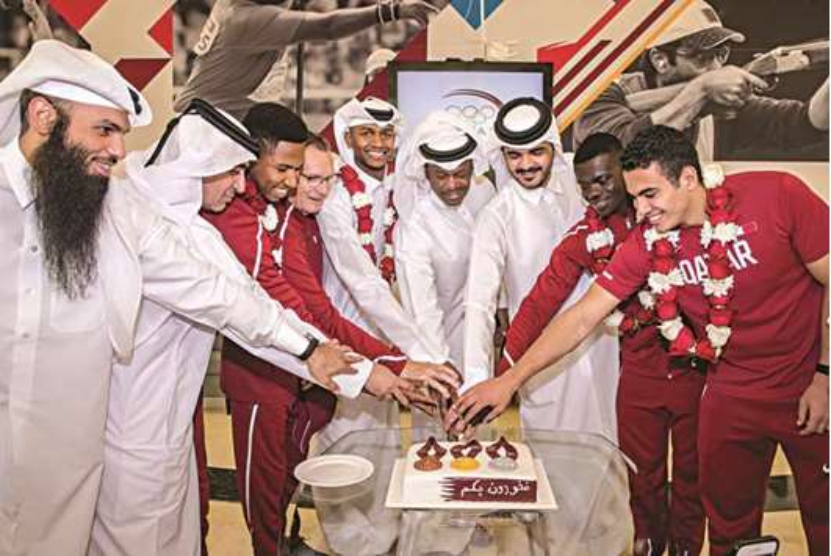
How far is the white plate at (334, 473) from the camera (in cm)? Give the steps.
Edges: (294, 471), (374, 471)
True size ~ 22.9 cm
Size in pixels = 374 - 294 = 80 px
Focal length ~ 880 px
Distance from the camera = focal length * true size / size in pixels = 880 * 22.9 / 80 = 251.9 cm
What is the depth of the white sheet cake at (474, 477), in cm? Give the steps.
Edges: (403, 471), (536, 470)
True size ~ 35.4 cm
Size in pixels = sqrt((536 - 403)**2 + (471 - 470)**2) = 133 px
Distance from the camera = focal length * true size / size in pixels = 880 * 35.4 / 133 = 234.2 cm
